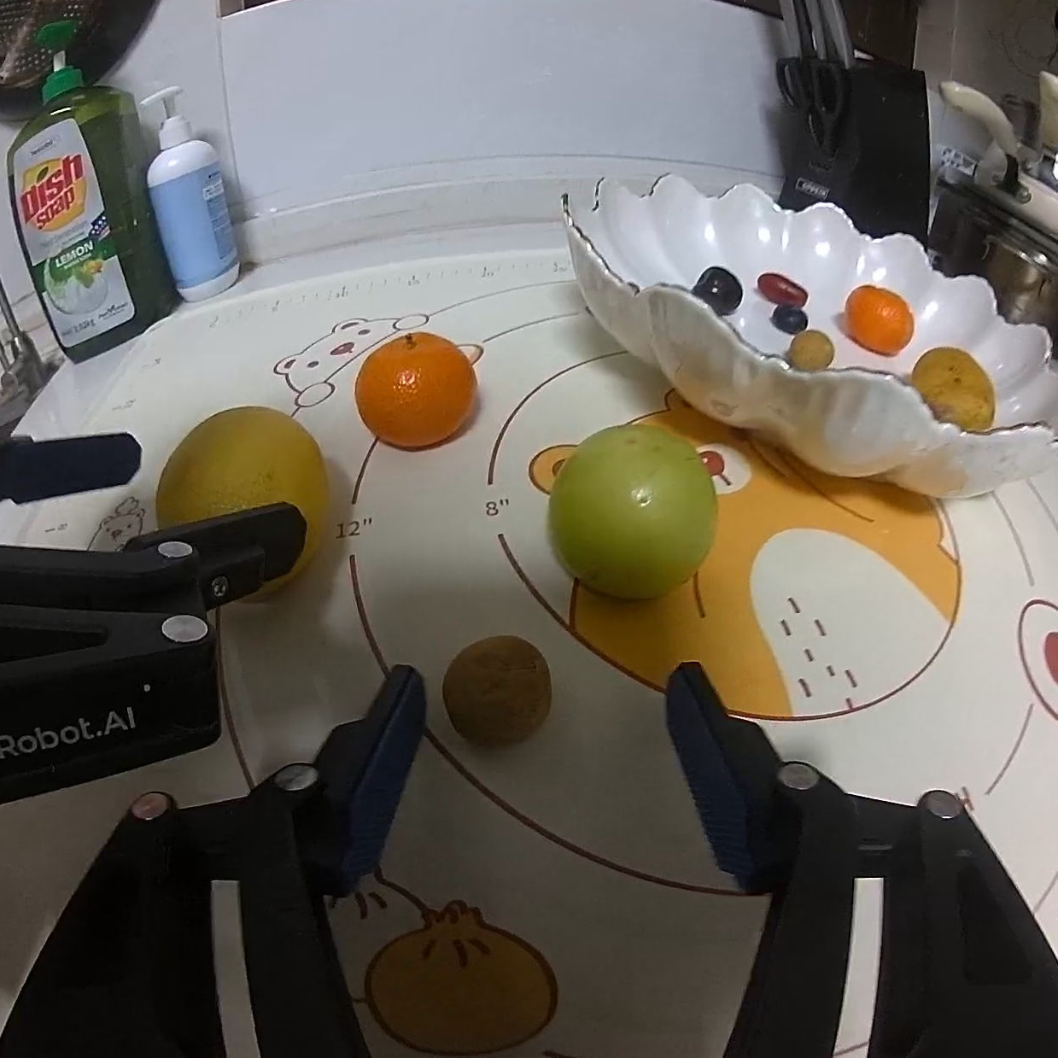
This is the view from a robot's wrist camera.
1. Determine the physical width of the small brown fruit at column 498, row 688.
2.6cm
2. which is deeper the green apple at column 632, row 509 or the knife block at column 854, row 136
the knife block
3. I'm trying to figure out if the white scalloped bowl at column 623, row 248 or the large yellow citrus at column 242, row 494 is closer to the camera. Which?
the large yellow citrus
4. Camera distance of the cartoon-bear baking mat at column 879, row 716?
12.6cm
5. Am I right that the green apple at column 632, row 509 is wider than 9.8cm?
no
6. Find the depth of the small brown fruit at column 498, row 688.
11.4cm
